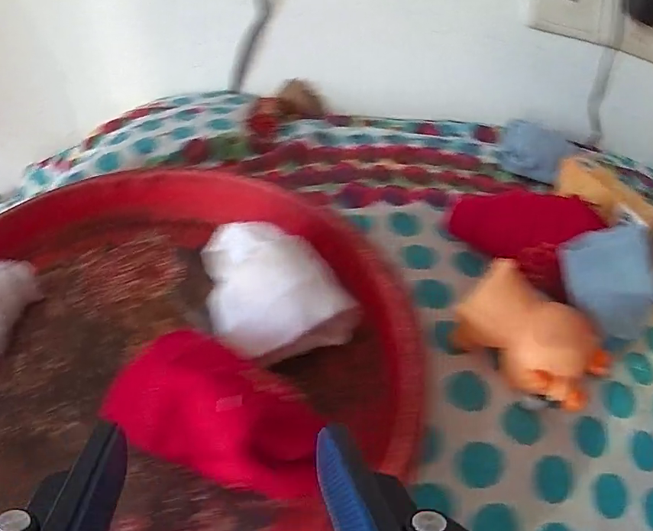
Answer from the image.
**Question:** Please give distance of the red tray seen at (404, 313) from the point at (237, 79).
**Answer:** 13.9 in.

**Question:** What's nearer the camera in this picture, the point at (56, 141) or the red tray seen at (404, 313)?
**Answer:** The red tray seen at (404, 313).

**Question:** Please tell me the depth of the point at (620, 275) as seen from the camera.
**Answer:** 8.5 in.

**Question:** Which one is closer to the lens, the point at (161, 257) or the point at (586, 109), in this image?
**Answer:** The point at (161, 257).

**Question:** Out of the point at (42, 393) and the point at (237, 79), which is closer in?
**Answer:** The point at (42, 393).

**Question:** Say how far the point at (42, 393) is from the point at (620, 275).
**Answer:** 12.6 in.

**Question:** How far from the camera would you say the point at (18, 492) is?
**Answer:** 6.6 in.

